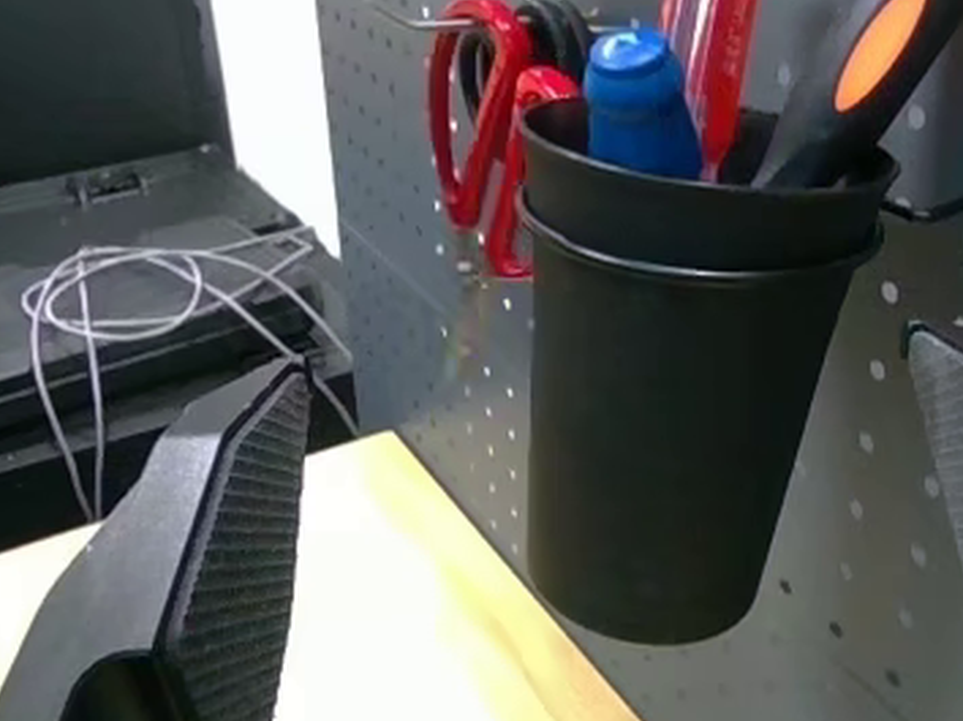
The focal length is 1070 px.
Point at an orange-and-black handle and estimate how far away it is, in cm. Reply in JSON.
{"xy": [882, 42], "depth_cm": 21.3}
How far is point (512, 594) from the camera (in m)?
0.522
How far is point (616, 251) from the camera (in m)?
0.203
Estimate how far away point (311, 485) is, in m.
0.587
